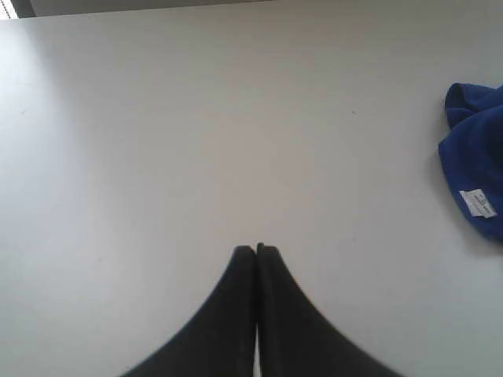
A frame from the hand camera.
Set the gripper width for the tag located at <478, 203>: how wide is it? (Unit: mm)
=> Approximately 16 mm
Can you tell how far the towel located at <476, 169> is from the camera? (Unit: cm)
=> Approximately 31 cm
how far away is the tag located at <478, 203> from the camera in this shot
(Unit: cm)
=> Approximately 29 cm
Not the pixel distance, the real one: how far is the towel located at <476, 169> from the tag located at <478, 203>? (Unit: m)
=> Approximately 0.03 m
